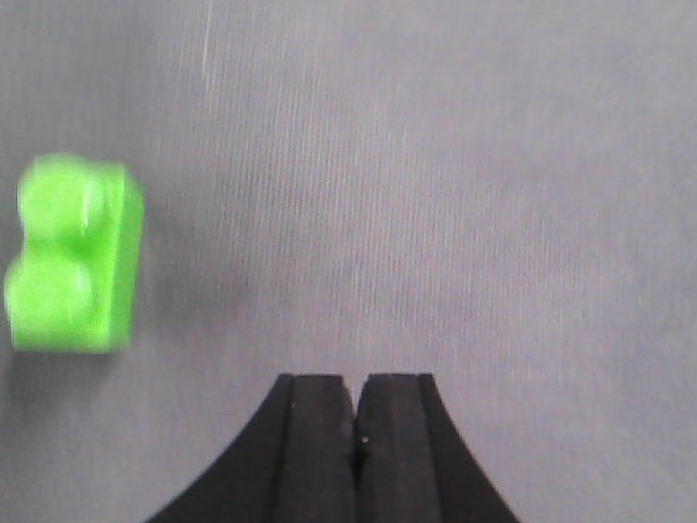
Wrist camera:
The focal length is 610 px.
Distance of the spot at pixel 465,390 from the lens? (in cm) Roughly is fine. Leave out the unit. 26
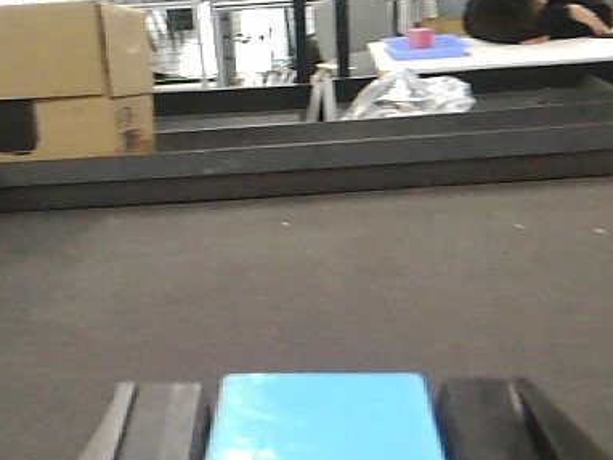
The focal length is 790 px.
Distance of the spot at pixel 146,428 from the lens? (in cm) Roughly is fine. Leave out the unit. 10
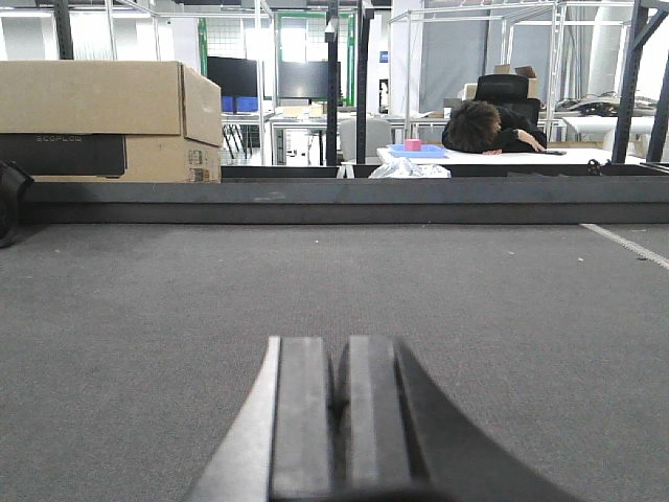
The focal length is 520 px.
Distance of the spot at pixel 467,118 from the lens? (in cm) Roughly is fine. Leave out the unit. 228
